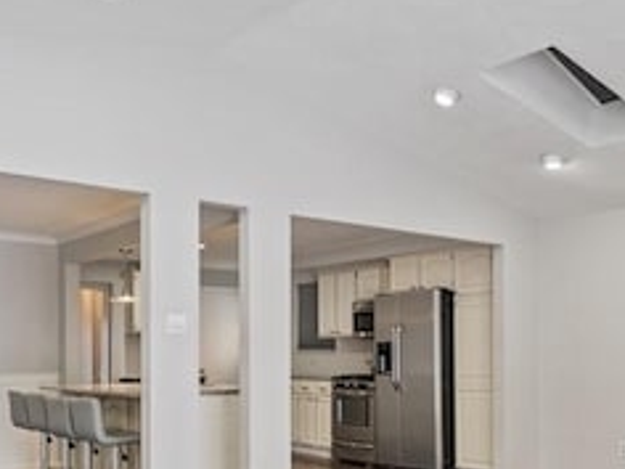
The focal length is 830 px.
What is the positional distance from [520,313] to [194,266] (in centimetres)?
316

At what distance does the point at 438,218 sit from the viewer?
21.0 ft

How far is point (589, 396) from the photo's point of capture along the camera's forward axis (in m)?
6.60

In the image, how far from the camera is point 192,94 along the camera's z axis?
17.3 feet

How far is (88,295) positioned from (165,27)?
5.04 metres

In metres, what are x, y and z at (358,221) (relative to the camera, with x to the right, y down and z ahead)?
(0.35, -0.08, 5.88)

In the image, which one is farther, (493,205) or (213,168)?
(493,205)

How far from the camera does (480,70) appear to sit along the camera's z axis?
483 cm

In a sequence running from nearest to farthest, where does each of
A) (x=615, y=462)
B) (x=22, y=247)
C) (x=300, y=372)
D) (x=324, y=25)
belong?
(x=324, y=25), (x=615, y=462), (x=22, y=247), (x=300, y=372)

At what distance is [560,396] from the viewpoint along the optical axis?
22.5ft

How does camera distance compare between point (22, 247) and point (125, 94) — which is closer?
point (125, 94)

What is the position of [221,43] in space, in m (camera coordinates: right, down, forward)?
(-0.46, -1.01, 4.85)

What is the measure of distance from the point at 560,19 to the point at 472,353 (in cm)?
384

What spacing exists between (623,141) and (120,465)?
4.26 meters

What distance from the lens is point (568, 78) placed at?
5.42 m

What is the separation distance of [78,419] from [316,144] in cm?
248

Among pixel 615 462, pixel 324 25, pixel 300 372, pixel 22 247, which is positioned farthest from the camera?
pixel 300 372

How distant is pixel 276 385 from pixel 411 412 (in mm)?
2583

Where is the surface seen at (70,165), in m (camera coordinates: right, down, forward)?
(-1.27, -0.34, 4.81)

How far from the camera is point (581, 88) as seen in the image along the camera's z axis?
5506mm

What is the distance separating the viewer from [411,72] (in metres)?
5.00

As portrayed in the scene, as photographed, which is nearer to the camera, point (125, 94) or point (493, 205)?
point (125, 94)

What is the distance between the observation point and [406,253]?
807cm
